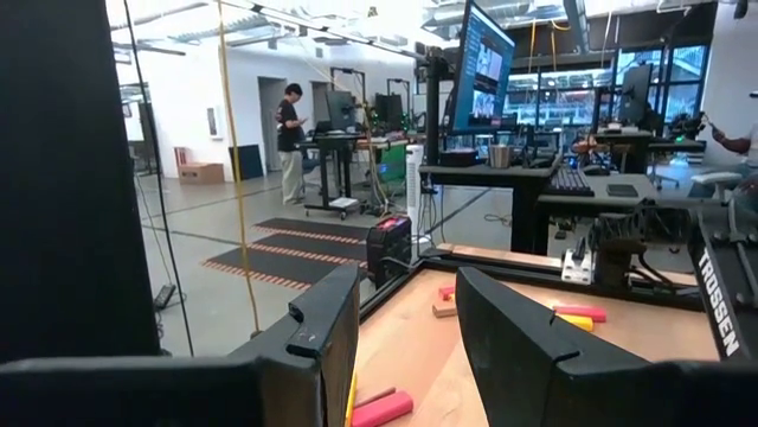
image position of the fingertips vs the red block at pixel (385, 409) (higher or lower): higher
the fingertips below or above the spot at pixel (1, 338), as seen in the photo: above
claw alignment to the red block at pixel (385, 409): 0.7 centimetres to the left, 29.2 centimetres down
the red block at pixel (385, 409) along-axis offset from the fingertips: 23.2 centimetres
